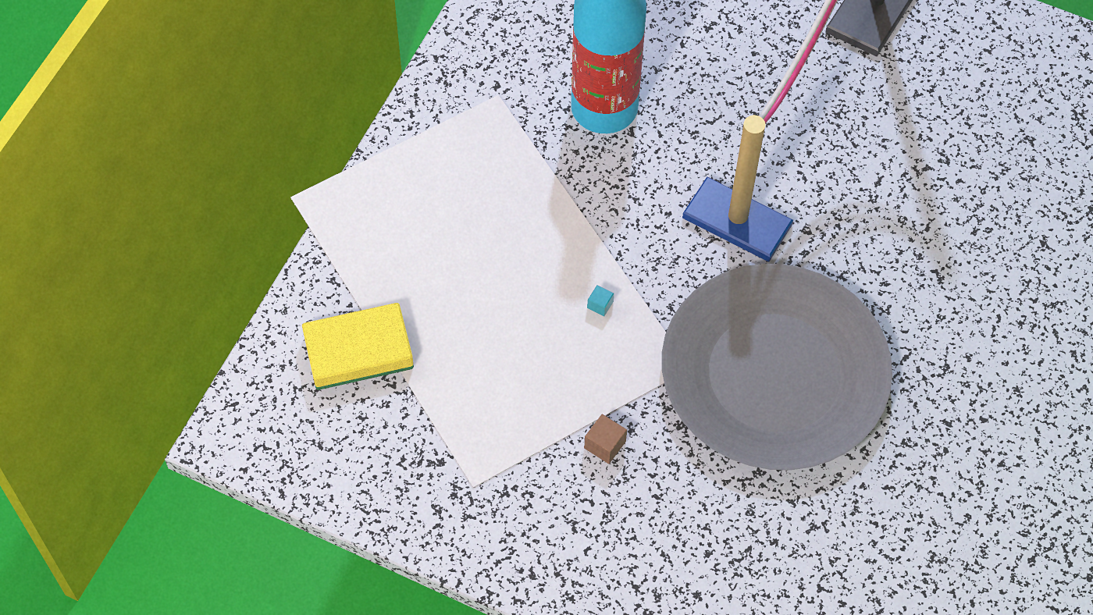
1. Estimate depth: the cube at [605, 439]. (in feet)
6.7 feet.
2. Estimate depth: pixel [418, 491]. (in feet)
6.7 feet.
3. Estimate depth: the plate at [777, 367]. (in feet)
6.9 feet.
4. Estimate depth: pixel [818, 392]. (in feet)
6.9 feet.
